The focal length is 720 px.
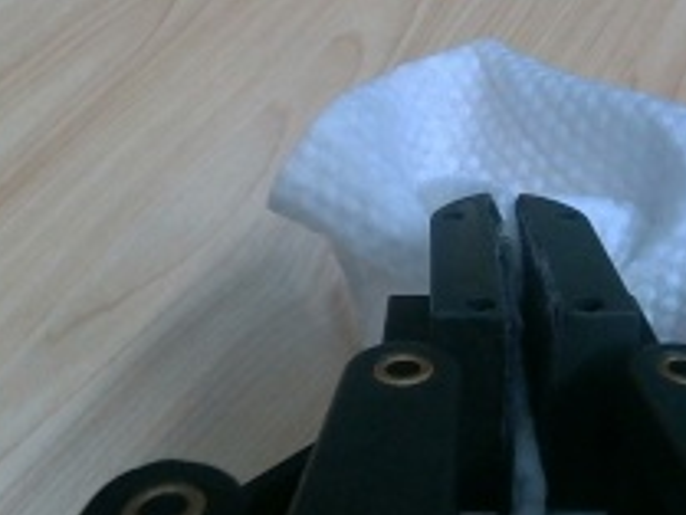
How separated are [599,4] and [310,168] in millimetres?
190

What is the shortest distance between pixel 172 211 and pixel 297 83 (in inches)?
2.45

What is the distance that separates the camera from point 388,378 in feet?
0.234

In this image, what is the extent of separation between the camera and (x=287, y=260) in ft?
0.697

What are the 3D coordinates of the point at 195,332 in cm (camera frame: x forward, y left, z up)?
(20.1, 3.9, -2.0)

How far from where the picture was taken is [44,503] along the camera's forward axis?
0.181 m

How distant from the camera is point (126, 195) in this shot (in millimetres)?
221

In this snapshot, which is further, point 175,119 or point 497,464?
point 175,119

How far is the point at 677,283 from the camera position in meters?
0.111

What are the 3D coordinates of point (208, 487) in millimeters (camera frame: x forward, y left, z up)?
(63, 11, -19)

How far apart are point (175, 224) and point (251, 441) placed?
0.068 meters

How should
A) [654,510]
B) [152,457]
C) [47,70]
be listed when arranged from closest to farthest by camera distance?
[654,510]
[152,457]
[47,70]

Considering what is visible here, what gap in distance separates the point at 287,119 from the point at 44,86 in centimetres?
7.7

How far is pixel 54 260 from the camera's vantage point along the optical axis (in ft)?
0.690

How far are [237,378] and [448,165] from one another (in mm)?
87

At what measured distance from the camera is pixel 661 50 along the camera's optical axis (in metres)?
0.259

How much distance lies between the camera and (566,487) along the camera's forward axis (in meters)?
0.077

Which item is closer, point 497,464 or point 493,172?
point 497,464

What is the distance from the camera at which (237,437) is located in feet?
0.619

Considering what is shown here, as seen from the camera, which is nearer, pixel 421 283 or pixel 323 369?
pixel 421 283

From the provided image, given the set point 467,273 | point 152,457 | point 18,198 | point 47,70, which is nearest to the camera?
point 467,273

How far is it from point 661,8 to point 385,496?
0.275m

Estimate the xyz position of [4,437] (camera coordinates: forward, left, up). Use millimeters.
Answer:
(187, 82, -44)
